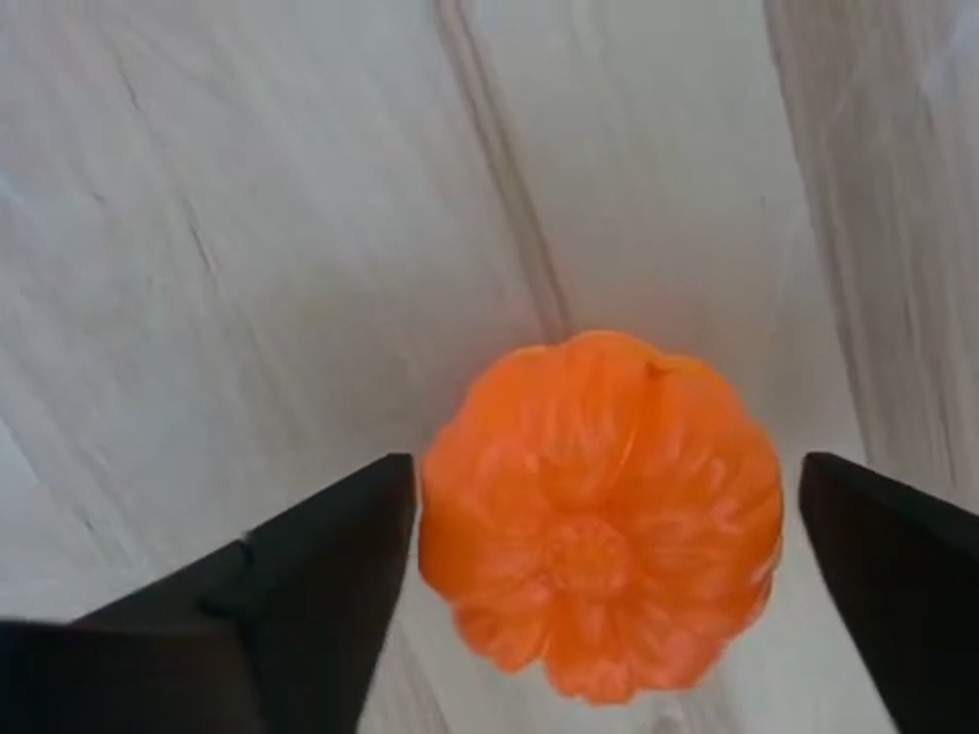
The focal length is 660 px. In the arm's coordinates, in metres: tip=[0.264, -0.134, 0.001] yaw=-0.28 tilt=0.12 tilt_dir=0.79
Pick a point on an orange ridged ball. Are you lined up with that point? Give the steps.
Orange ridged ball: at (600, 516)
Spot straight below the gripper: (614, 488)
Error right in the picture ≈ -0.006 m
Error up in the picture ≈ 0.009 m (measured parallel to the ground, though from here the point appears below the landing spot)
Picture right, in the arm's axes = (cos(yaw), sin(yaw)) = (cos(-0.28), sin(-0.28)) = (0.961, -0.276)
Picture up, in the arm's axes = (-sin(yaw), cos(yaw)) = (0.276, 0.961)
Move = error right × picture right + error up × picture up = -0.006 × (0.961, -0.276) + 0.009 × (0.276, 0.961) = (-0.003, 0.010) m
Goal = tip + move = (0.264, -0.134) + (-0.003, 0.010) = (0.261, -0.124) m
Distance to move = √((-0.003)² + 0.010²) = 0.010 m
Lined up (within 0.02 m)? 0.010 < 0.02, so yes
